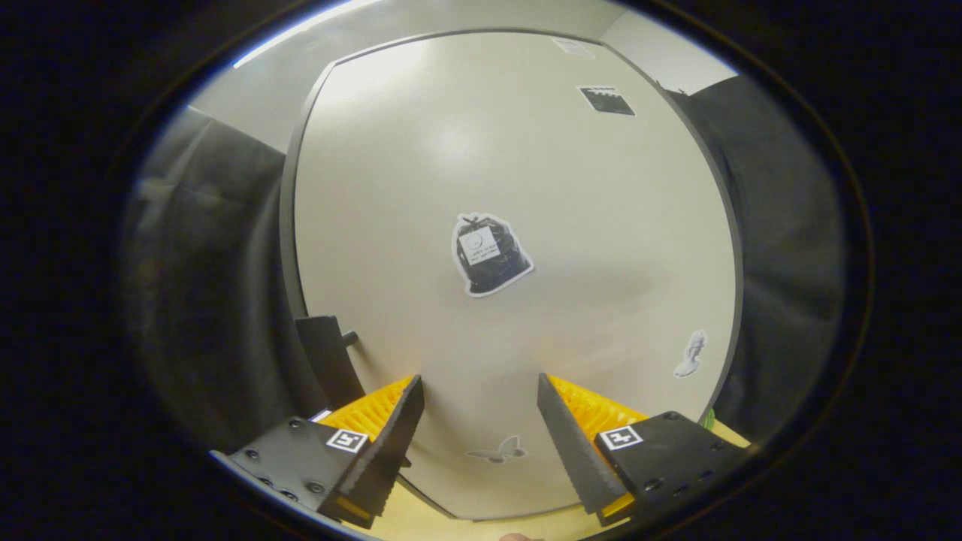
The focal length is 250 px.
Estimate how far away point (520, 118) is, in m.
0.125
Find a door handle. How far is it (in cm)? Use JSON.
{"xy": [328, 359], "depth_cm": 9.8}
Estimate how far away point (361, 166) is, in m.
0.132
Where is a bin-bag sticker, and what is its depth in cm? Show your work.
Location: (490, 253)
Endpoints: (455, 264), (515, 234)
Size in the image = √((515 − 455)² + (264 − 234)²) = 67 px
Real size ≈ 3.6 cm
Distance from the camera = focal length × real size / size in the image = 250 × 3.6 / 67 = 13.4 cm
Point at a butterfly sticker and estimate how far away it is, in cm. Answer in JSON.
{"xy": [500, 456], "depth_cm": 13.8}
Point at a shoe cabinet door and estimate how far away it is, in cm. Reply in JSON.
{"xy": [518, 188], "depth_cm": 12.7}
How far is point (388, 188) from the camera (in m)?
0.131
